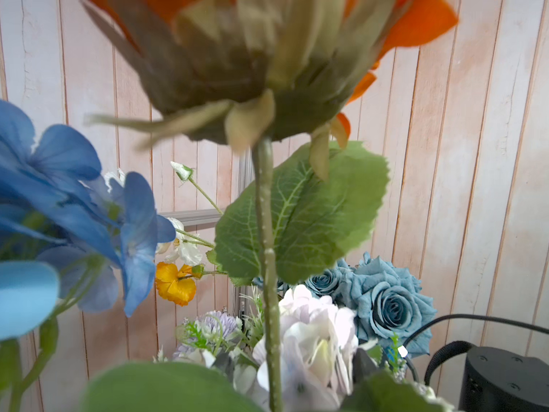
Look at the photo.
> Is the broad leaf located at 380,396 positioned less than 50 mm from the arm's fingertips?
Yes.
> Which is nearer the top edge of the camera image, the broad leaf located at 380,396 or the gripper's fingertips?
The gripper's fingertips.
